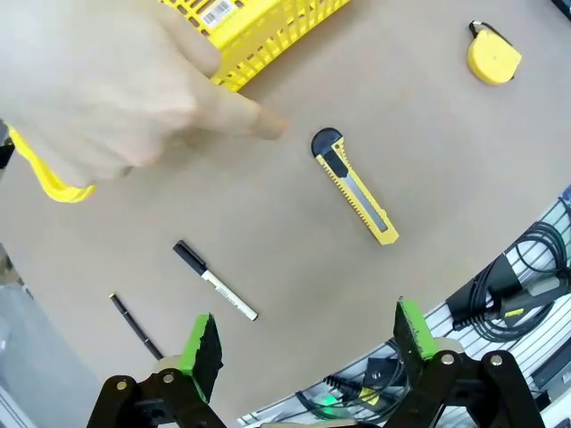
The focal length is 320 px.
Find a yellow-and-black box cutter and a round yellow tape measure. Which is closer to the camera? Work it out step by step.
Yellow-and-black box cutter: pixel (355, 185), depth ≈ 35.0 cm
Round yellow tape measure: pixel (493, 55), depth ≈ 27.9 cm
Depths: 27.9 < 35.0
Closer to the camera: round yellow tape measure
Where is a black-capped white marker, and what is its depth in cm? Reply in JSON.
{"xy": [213, 280], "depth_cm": 39.7}
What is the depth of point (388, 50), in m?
0.315
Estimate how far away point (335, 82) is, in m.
0.332
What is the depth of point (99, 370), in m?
0.486
